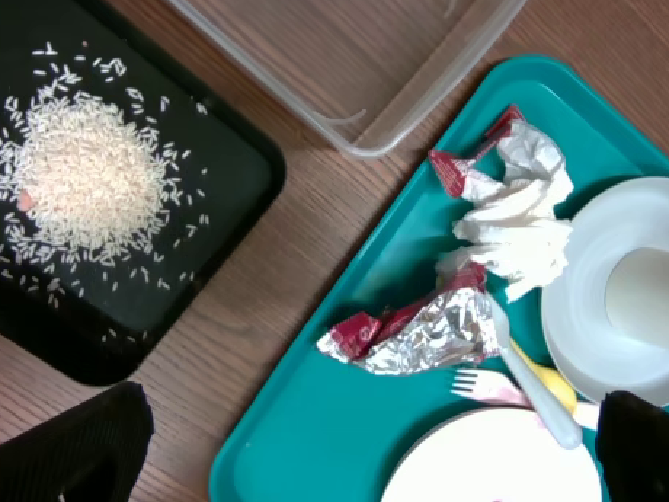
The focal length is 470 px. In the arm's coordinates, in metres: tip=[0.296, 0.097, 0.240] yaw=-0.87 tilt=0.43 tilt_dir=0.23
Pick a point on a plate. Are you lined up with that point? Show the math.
Plate: at (653, 211)
Spot straight below the gripper: (303, 261)
Error right in the image ≈ 0.278 m
Error up in the image ≈ 0.038 m
Image right, in the arm's axes = (cos(yaw), sin(yaw)) = (cos(-0.87), sin(-0.87)) = (0.645, -0.764)
Image up, in the arm's axes = (-sin(yaw), cos(yaw)) = (0.764, 0.645)
Move = error right × image right + error up × image up = 0.278 × (0.645, -0.764) + 0.038 × (0.764, 0.645) = (0.208, -0.188) m
Goal = tip + move = (0.296, 0.097) + (0.208, -0.188) = (0.504, -0.091) m
Distance to move = √(0.208² + (-0.188)²) = 0.280 m
Lined up (within 0.02 m)? 0.280 ≥ 0.02, so no
